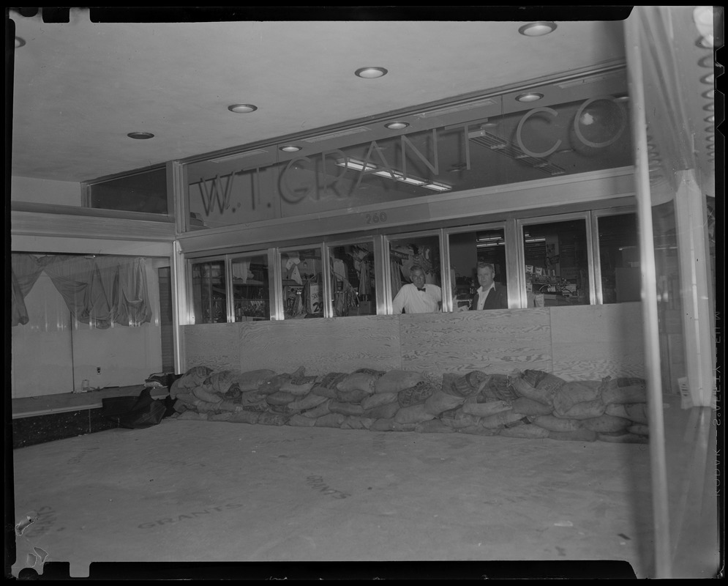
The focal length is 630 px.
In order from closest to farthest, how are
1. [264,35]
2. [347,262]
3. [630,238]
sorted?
[264,35]
[630,238]
[347,262]

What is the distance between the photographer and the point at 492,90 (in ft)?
19.7

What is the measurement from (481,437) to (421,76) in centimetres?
323

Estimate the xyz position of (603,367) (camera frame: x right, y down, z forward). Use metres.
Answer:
(2.07, 0.64, 5.41)

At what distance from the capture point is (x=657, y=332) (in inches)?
80.0

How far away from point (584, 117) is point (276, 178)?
353cm

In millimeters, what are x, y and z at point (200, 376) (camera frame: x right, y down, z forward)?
(-1959, 997, 7527)

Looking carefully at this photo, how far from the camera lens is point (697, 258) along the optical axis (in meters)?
3.24

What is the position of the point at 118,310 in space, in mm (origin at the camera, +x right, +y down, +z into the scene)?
(-3037, 213, 7766)

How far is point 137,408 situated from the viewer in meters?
7.11

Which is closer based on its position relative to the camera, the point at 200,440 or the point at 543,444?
the point at 543,444

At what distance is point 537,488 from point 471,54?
11.3ft

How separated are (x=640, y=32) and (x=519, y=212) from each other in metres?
3.71

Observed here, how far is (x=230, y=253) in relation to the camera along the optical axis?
8086 millimetres

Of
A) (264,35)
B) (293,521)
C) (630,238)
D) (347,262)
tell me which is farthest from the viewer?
(347,262)

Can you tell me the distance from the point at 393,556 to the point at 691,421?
1.74 meters

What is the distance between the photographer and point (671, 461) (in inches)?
90.0

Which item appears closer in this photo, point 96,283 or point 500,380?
point 500,380

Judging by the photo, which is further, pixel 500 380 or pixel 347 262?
pixel 347 262

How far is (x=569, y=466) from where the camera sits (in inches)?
172

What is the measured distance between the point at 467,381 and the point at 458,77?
2753mm

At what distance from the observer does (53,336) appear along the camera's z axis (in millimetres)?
7352

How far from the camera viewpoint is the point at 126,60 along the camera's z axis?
5.03 metres
